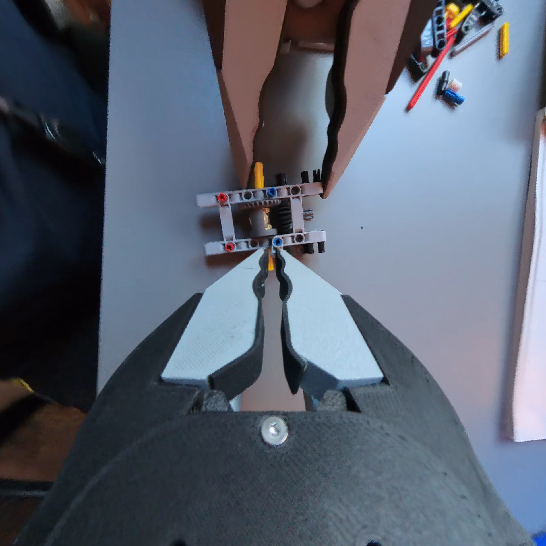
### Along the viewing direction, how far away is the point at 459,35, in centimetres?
about 17.7 centimetres

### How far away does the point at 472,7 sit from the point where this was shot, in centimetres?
about 17.8 centimetres

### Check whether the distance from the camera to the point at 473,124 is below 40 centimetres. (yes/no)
yes

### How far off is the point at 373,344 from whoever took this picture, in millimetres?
about 74 millimetres

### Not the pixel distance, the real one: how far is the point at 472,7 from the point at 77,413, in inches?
about 51.7 inches

